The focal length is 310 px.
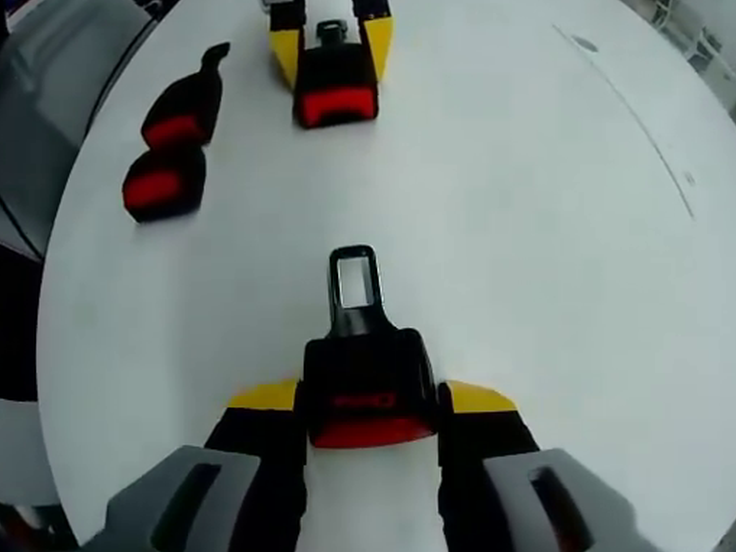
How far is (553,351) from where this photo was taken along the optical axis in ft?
0.431

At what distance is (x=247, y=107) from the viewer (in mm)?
186

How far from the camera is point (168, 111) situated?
151 millimetres

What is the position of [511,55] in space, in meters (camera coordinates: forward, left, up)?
(0.208, -0.138, 0.203)

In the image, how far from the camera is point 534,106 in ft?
0.606

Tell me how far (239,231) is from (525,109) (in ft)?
0.712

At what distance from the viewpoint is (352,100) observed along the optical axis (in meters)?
0.160

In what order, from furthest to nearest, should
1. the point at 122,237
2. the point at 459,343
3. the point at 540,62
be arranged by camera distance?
the point at 540,62 → the point at 122,237 → the point at 459,343

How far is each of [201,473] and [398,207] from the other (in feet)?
0.472

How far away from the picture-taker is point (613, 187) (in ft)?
0.532

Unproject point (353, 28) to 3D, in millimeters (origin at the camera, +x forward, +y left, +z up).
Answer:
(217, 12, 231)

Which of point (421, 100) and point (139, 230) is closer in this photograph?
point (139, 230)

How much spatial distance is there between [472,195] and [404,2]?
0.281 metres

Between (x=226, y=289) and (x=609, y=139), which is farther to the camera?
(x=609, y=139)

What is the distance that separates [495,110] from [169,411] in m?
0.277

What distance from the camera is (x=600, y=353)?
0.423ft

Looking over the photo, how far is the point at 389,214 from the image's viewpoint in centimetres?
15.6

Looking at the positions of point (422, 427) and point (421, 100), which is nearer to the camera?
point (422, 427)

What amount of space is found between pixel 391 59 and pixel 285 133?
112 mm

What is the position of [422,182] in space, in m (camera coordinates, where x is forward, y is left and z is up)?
(0.162, -0.031, 0.051)

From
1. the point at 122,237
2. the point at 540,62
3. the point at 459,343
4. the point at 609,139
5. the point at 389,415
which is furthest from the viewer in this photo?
the point at 540,62

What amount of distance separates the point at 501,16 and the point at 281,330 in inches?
15.63

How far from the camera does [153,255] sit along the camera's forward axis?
0.151 m
